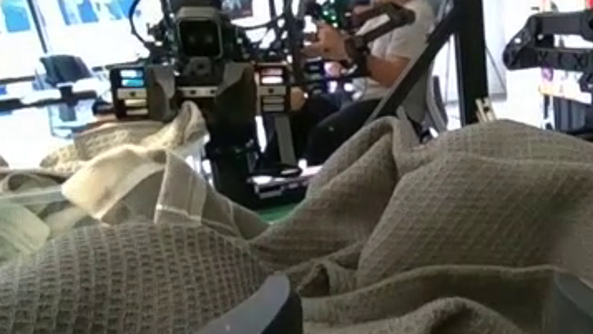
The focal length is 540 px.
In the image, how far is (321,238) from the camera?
252 mm

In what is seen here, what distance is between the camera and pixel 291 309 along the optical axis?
0.09 meters

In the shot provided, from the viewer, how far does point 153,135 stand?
588 millimetres

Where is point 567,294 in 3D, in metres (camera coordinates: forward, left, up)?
(0.087, -0.047, -0.022)

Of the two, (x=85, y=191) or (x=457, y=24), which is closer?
(x=85, y=191)

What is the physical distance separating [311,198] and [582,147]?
12.9 centimetres

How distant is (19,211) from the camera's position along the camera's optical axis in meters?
0.50

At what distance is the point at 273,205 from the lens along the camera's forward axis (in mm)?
814

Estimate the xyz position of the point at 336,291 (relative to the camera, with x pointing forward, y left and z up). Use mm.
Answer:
(226, -17, -53)

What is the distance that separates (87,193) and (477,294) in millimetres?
173

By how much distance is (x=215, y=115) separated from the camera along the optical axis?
61.0 cm

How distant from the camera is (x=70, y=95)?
14.087ft

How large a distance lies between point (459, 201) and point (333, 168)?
7.4cm

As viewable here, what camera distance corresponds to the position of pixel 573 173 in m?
0.22

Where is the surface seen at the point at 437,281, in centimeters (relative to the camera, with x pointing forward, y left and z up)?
(21.4, -5.8, -4.7)

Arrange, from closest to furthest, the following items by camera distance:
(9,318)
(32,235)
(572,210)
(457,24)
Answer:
1. (9,318)
2. (572,210)
3. (32,235)
4. (457,24)

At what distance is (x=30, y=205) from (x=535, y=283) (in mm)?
439

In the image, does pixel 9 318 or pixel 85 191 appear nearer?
pixel 9 318

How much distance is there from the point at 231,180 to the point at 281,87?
17.7 centimetres

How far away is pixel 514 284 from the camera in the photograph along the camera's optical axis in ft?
0.67

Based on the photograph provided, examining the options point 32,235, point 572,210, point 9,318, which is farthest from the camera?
point 32,235

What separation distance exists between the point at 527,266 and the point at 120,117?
495 mm

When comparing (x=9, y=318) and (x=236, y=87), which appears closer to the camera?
(x=9, y=318)
